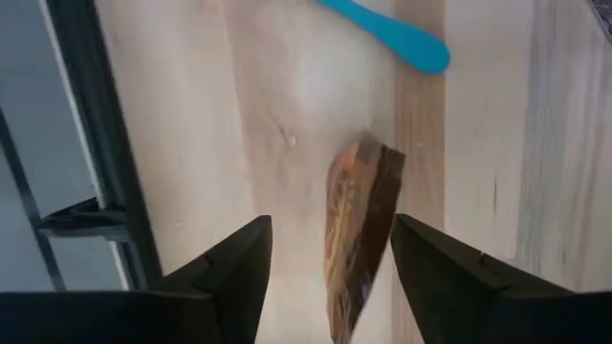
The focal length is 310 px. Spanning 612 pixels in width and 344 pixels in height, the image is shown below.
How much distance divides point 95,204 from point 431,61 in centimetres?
25.9

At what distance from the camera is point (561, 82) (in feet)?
0.538

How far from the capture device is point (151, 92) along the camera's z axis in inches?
8.39

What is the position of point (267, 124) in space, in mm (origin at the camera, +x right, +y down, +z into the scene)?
(-27, -33, 203)

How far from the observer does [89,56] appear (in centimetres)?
21.0

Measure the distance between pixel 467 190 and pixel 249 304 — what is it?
0.160 metres

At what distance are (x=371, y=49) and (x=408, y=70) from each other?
25mm

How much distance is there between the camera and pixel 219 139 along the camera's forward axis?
0.212 metres

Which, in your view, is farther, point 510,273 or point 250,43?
point 250,43

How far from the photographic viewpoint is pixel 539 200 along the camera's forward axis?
0.181 metres

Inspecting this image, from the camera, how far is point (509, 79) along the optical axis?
0.169 meters

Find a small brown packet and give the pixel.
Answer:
(359,229)

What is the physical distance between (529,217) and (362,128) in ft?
0.374

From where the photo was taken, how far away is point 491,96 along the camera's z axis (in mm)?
173

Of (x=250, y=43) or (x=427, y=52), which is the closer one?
(x=427, y=52)

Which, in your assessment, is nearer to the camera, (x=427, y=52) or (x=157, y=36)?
(x=427, y=52)

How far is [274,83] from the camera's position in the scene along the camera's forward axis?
0.195 metres

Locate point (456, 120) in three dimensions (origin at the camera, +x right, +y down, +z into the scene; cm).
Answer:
(8.7, -3.2, 17.9)
